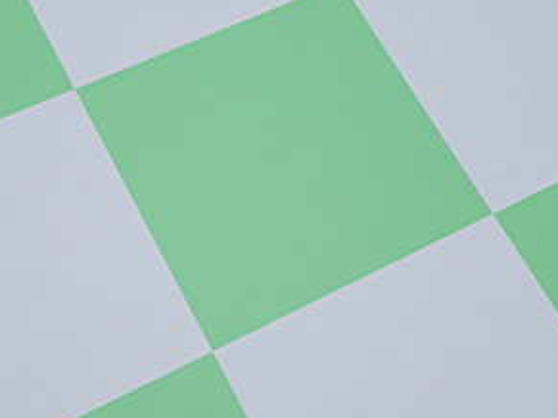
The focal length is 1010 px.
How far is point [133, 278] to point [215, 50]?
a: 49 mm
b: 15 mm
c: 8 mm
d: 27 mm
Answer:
a: 49 mm
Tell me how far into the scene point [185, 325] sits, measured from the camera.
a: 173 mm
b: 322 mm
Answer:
a: 173 mm
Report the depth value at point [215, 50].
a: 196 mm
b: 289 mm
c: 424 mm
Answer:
a: 196 mm
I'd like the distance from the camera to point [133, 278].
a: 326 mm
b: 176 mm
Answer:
b: 176 mm
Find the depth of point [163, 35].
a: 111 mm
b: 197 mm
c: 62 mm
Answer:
b: 197 mm
